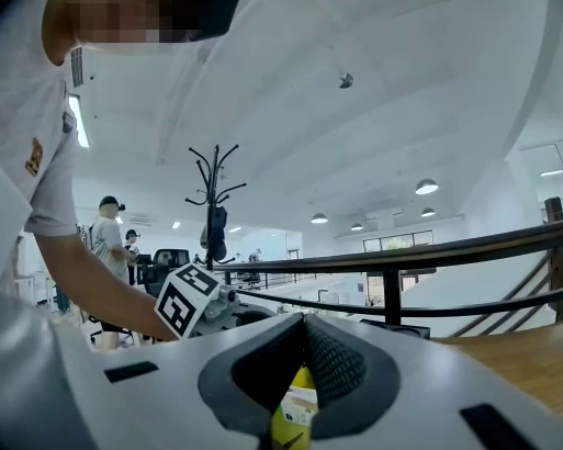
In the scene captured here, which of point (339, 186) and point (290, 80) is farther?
point (339, 186)

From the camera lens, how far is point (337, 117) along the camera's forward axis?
1.916 meters

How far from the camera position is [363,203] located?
4.072m

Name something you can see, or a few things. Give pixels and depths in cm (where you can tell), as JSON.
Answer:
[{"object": "pale carton", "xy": [302, 403]}, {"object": "coat stand", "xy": [213, 206], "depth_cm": 62.9}]

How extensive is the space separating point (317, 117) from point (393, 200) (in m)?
3.120

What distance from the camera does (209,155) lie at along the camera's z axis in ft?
8.481

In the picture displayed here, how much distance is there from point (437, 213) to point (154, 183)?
6.764m

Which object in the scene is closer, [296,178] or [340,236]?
[296,178]

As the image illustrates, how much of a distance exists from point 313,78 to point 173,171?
2.668 meters

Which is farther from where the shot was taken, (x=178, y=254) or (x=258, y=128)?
(x=258, y=128)

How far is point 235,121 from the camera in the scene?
6.553 ft

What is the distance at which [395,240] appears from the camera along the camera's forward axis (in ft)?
14.285

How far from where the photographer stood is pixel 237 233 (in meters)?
4.808

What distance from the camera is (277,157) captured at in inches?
110.14

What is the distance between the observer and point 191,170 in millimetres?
2835

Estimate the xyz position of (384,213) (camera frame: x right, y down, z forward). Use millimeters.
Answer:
(2797, -336, 3978)

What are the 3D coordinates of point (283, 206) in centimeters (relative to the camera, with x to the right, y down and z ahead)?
(5.2, -46.5, 423.5)

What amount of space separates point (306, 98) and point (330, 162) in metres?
1.385
